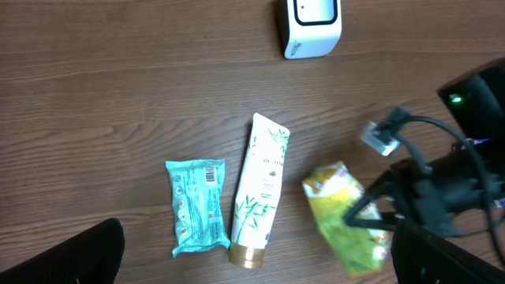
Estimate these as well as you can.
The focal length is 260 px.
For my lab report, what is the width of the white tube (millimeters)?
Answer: 60
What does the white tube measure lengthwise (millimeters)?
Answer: 209
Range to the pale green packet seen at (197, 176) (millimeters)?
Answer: 365
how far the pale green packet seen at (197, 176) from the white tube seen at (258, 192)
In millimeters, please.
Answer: 89
